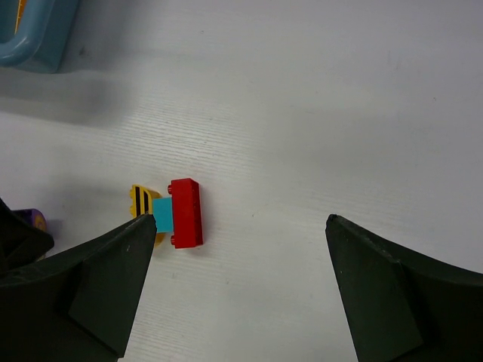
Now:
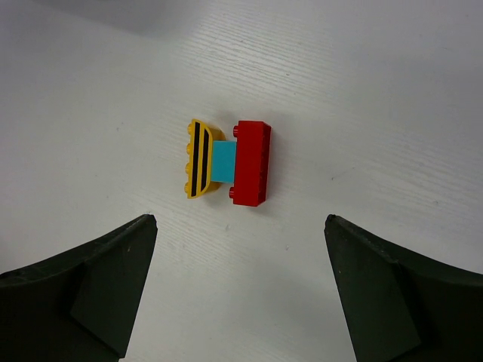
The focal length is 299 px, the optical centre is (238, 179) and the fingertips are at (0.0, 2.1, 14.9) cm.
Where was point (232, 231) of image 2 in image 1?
[178, 278]
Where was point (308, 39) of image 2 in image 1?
[217, 115]
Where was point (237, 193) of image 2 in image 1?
[177, 239]
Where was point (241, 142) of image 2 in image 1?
[175, 197]
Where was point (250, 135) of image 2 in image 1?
[182, 190]
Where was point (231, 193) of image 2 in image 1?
[172, 240]
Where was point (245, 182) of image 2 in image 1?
[183, 229]
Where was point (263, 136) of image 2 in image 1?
[192, 190]
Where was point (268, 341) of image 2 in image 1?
out of view
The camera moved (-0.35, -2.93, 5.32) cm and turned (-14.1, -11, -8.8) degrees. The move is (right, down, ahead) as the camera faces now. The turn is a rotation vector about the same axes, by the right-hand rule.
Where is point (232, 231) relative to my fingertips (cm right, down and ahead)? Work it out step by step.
In image 1: (178, 278)
Lens distortion: small
With the camera's turn undone = (178, 278) rotated by (14.1, 11, 8.8) degrees = (230, 195)
Disparity in y = 195 − 231 = -36 px
Pixels from centre = 195 − 179 = 16 px
Depth = (focal length × move down − pixels from centre × move ahead) ÷ disparity = (299 × (-2.93) − 16 × 5.32) ÷ (-36) = (-876.07 − 85.12) ÷ (-36) = -961.19 ÷ (-36) = 26.7 cm
Right of the camera = (x − centre x) × depth ÷ focal length = (232 − 238) × 26.7 ÷ 299 = -0.5 cm
Down from the camera = (y − centre y) × depth ÷ focal length = (231 − 179) × 26.7 ÷ 299 = 4.6 cm
From the fingertips = (right, down, depth) − fingertips = (-0.5, 4.6, 26.7) − (0.0, 2.1, 14.9) = (-0.5, 2.5, 11.8) cm
Would closing now pinch that exact spot? no
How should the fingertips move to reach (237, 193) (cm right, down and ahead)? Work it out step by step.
In image 1: (177, 239)
Lens distortion: small
With the camera's turn undone = (177, 239) rotated by (14.1, 11, 8.8) degrees = (233, 159)
Disparity in y = 159 − 193 = -34 px
Pixels from centre = 159 − 179 = -20 px
Depth = (focal length × move down − pixels from centre × move ahead) ÷ disparity = (299 × (-2.93) − (-20) × 5.32) ÷ (-34) = (-876.07 − (-106.4)) ÷ (-34) = -769.67 ÷ (-34) = 22.6 cm
Right of the camera = (x − centre x) × depth ÷ focal length = (237 − 238) × 22.6 ÷ 299 = -0.1 cm
Down from the camera = (y − centre y) × depth ÷ focal length = (193 − 179) × 22.6 ÷ 299 = 1.1 cm
From the fingertips = (right, down, depth) − fingertips = (-0.1, 1.1, 22.6) − (0.0, 2.1, 14.9) = (-0.1, -1.0, 7.7) cm
Would closing now pinch that exact spot? no
